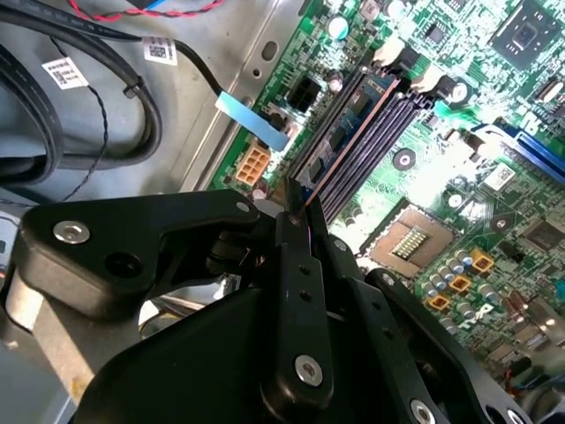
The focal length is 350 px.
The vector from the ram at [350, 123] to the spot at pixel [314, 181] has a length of 3.3 centimetres.
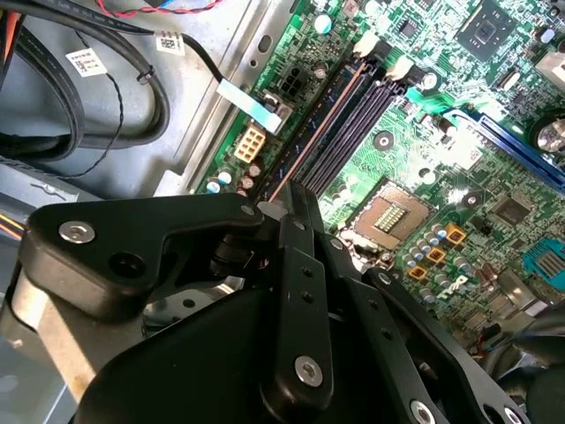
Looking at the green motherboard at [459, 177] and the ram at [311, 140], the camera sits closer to the ram.
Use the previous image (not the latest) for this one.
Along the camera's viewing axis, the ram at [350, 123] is 16.5 centimetres out.
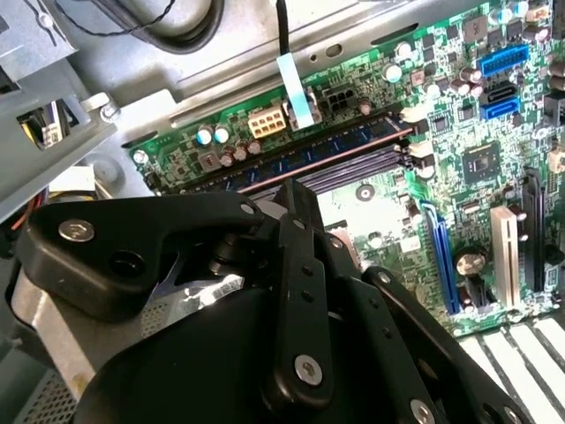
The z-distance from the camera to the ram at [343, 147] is 17.7 centimetres.
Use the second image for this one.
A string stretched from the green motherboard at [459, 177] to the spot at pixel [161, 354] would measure 21.1 centimetres.
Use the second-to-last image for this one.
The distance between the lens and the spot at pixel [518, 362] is 21.8 centimetres.
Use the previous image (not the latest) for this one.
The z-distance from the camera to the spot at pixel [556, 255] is 23.2 centimetres.
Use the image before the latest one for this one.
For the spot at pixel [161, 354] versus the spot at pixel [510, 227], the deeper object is the spot at pixel [510, 227].
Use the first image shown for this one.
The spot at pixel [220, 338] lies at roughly 7.0 centimetres from the camera.
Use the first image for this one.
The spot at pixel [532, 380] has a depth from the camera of 21.7 centimetres.
